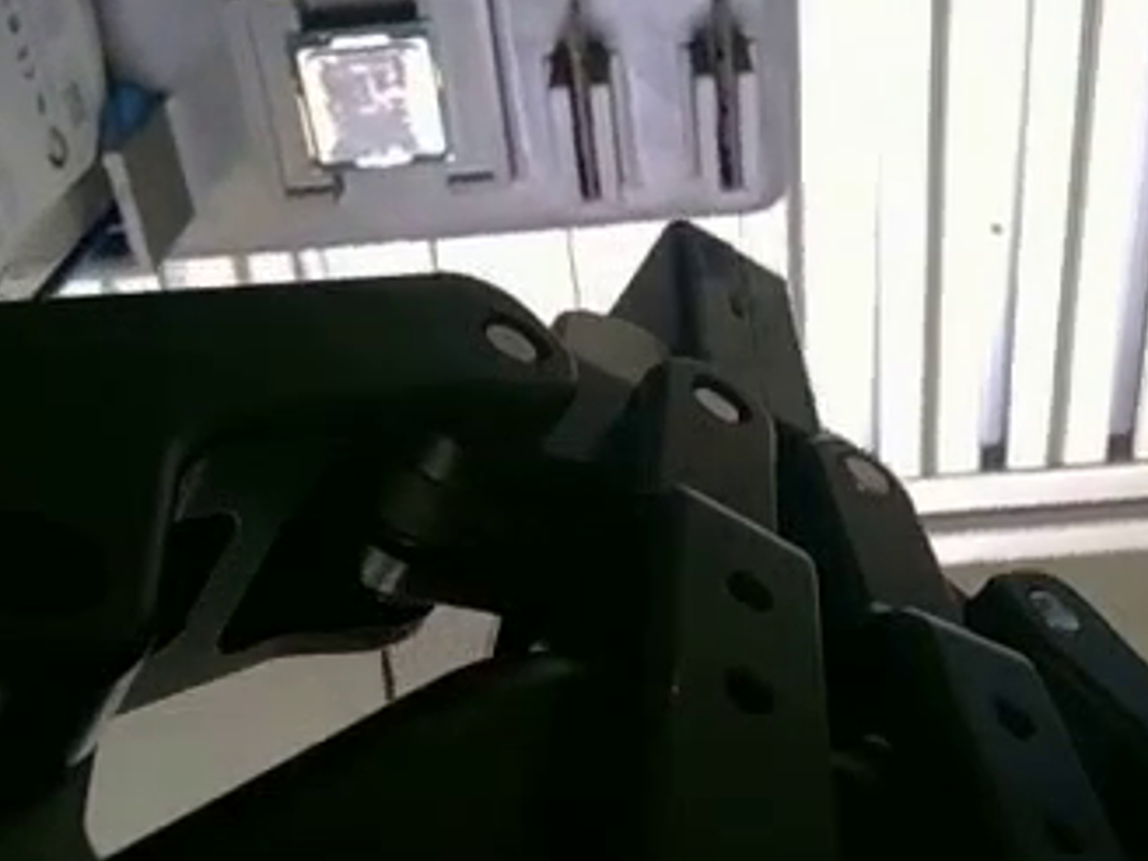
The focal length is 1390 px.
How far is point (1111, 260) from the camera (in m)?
0.40
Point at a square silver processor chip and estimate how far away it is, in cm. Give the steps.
Location: (369, 85)
Edges: (301, 107), (440, 89)
Size in the image = sqrt((440 - 301)^2 + (107 - 89)^2) = 140 px
Actual size ≈ 3.6 cm
Distance from the camera = focal length * actual size / size in the image = 1390 * 3.6 / 140 = 35.7 cm
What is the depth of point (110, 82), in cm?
35.2
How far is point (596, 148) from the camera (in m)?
0.35
